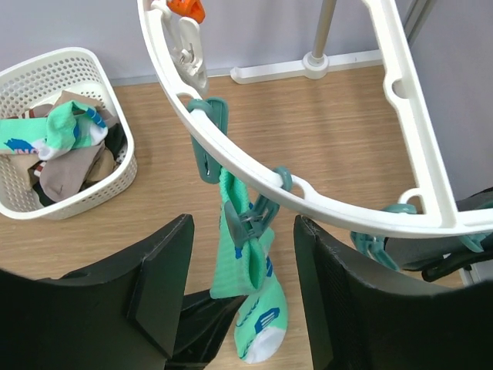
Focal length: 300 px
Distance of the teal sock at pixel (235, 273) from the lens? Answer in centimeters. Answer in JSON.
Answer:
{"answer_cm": 21.2}
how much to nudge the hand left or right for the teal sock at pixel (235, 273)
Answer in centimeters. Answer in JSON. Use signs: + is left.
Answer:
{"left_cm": 0.6}
